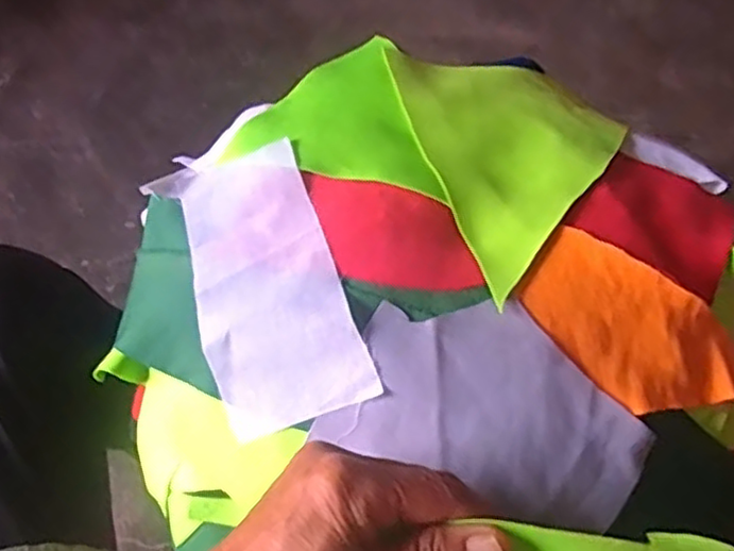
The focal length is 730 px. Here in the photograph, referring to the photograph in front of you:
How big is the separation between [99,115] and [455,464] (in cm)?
79.1

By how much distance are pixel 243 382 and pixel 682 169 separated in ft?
0.90

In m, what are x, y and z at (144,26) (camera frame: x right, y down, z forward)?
(-0.329, -0.370, 1.049)

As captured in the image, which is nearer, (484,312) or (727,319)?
(484,312)

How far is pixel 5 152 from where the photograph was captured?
0.95 metres

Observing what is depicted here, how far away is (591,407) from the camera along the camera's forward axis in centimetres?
35.9

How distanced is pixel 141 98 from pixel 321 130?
0.64m

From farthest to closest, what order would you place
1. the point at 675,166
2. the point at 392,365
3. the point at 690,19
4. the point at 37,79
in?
the point at 690,19 → the point at 37,79 → the point at 675,166 → the point at 392,365

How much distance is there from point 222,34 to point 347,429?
2.760ft

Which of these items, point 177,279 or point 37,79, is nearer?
point 177,279

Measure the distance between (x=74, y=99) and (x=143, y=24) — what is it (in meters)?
0.16

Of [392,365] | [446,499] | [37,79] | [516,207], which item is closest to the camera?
[446,499]

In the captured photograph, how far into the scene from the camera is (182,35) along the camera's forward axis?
1.04m

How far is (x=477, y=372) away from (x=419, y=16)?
0.83 m

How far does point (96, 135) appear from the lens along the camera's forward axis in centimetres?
92.7

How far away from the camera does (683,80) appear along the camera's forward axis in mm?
1102

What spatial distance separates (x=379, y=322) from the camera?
14.35 inches

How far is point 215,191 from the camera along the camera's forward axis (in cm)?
41.8

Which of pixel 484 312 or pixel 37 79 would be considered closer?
pixel 484 312

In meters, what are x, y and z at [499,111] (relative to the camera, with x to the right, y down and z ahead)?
(0.076, -0.096, 0.442)

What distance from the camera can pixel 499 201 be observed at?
1.324 ft

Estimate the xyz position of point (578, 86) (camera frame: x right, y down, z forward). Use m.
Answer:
(0.300, -0.272, 1.105)

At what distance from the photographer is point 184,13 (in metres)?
1.06
